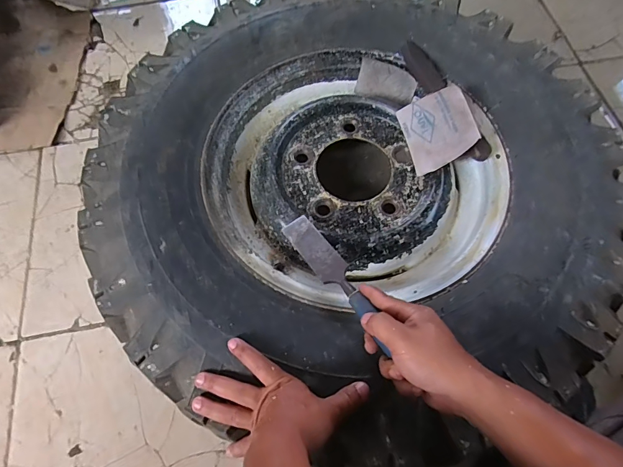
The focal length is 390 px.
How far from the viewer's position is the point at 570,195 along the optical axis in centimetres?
52.5

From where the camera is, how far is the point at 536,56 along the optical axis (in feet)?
2.096

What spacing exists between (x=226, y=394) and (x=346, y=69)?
0.544 meters

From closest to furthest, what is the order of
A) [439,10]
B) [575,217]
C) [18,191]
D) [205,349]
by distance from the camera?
[205,349] → [575,217] → [439,10] → [18,191]

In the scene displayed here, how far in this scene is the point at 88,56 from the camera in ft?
3.030

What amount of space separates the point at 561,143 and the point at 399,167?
0.221 m

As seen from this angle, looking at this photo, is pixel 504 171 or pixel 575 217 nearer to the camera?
pixel 575 217

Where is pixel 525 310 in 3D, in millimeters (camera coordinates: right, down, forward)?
(246, 89, 453)

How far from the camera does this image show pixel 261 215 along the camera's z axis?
586mm

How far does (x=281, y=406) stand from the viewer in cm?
36.3

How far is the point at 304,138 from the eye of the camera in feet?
2.060

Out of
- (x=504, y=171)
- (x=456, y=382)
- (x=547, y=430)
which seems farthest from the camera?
(x=504, y=171)

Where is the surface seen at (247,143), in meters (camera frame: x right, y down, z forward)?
(-0.105, -0.149, 0.647)

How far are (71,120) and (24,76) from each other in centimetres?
17.6

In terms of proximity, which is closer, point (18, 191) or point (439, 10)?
point (439, 10)

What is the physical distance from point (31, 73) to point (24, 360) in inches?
25.50

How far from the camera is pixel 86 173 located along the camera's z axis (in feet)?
1.804

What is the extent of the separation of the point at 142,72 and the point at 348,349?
0.534 meters

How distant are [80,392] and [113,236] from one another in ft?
0.946

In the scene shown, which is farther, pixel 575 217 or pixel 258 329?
pixel 575 217

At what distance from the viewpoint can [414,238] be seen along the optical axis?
54.7cm

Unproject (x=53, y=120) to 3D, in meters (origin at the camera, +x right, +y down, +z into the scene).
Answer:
(-0.553, -0.241, 0.840)

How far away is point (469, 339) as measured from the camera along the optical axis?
45.0 cm
